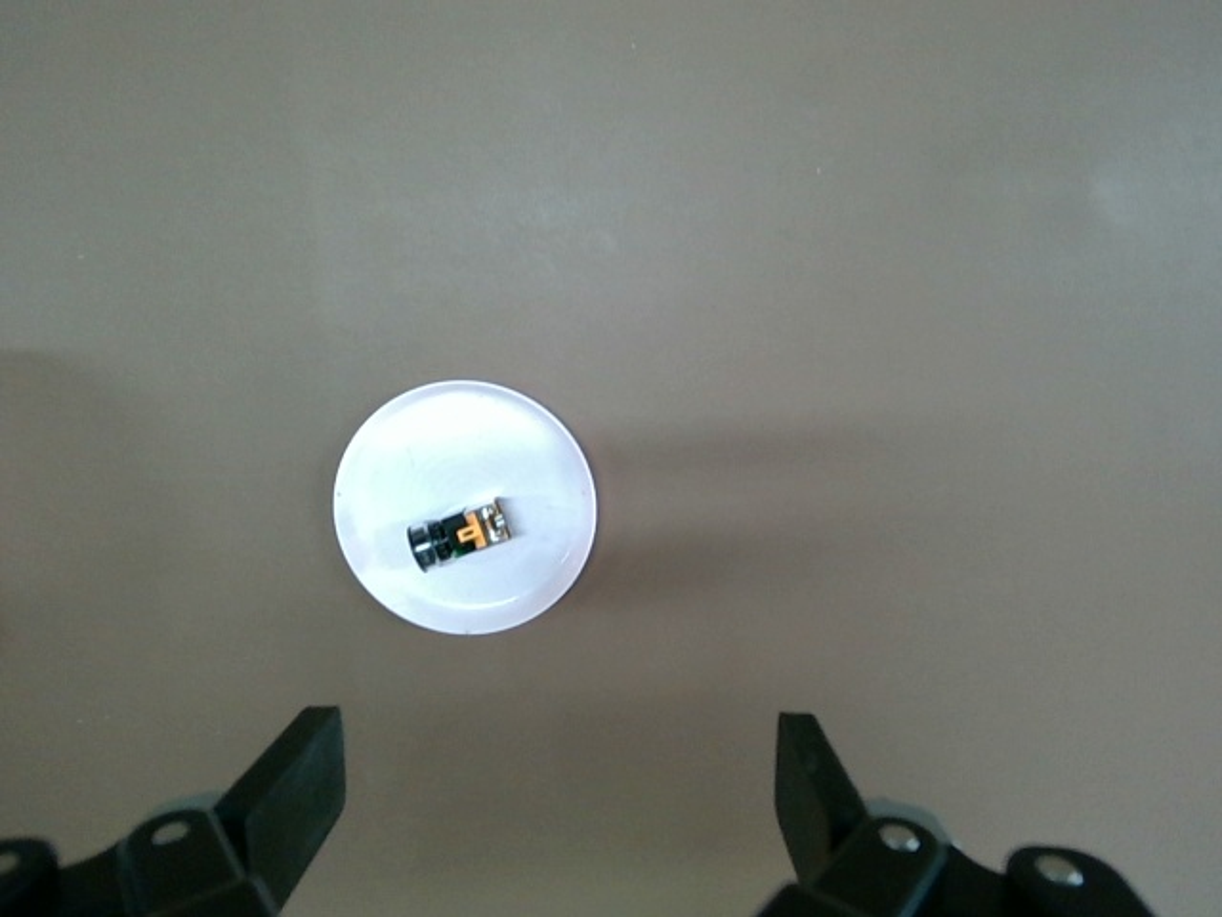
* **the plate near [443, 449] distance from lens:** 53.3 cm
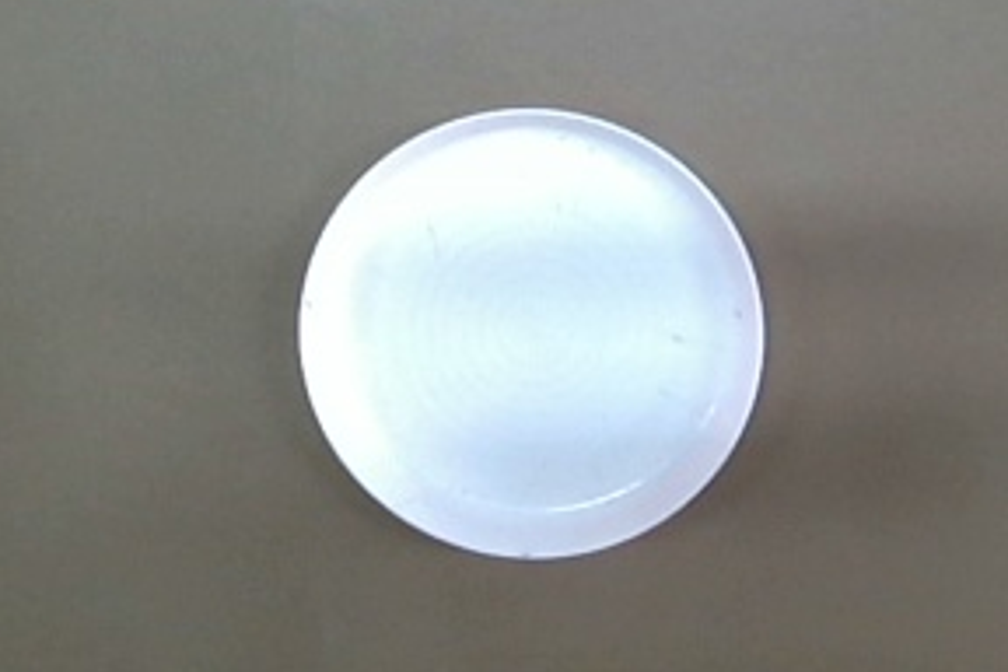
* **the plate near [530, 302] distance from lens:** 55.7 cm
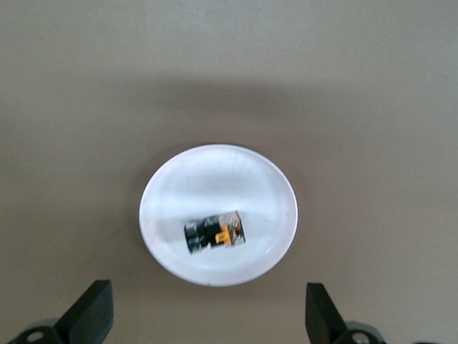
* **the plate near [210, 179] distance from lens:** 39.0 cm
